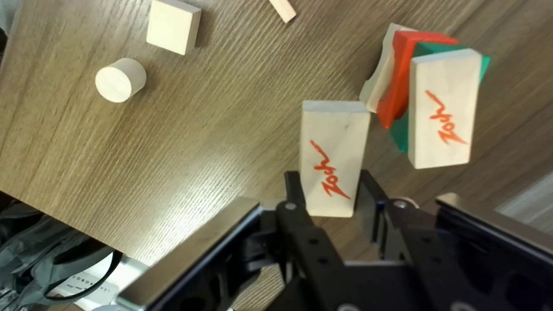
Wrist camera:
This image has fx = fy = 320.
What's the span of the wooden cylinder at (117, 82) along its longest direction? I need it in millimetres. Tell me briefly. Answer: End to end, the wooden cylinder at (117, 82) spans about 40mm.
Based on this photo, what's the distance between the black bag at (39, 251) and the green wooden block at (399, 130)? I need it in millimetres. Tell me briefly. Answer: The distance from the black bag at (39, 251) to the green wooden block at (399, 130) is 1048mm.
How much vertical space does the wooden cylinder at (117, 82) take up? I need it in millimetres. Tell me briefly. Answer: As it sits, the wooden cylinder at (117, 82) is 30mm tall.
